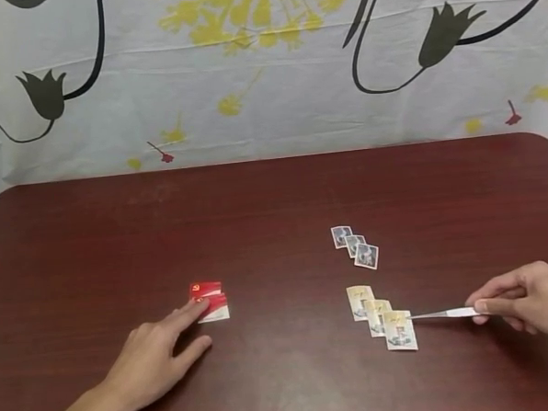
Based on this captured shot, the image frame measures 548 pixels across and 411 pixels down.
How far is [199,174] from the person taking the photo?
31.65 inches

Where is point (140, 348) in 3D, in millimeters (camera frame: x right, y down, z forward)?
(-156, 182, 514)

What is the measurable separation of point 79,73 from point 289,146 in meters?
0.377

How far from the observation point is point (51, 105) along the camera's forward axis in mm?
640

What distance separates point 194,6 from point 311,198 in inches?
15.10

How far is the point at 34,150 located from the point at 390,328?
634mm

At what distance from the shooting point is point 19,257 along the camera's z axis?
26.97 inches

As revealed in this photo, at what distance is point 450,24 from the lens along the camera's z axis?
0.623m

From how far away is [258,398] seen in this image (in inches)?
21.48

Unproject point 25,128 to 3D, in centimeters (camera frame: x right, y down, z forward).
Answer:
(-40.8, -13.9, 66.7)

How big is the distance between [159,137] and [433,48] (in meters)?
0.454

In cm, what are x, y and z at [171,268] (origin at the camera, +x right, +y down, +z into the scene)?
(-15.5, 10.4, 66.2)

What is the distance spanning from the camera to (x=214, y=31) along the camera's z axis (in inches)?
22.47

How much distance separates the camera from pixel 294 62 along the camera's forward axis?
2.090ft

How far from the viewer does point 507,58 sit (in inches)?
26.81

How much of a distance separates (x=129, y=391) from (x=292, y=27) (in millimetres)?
537

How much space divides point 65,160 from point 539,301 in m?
0.716

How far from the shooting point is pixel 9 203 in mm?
775
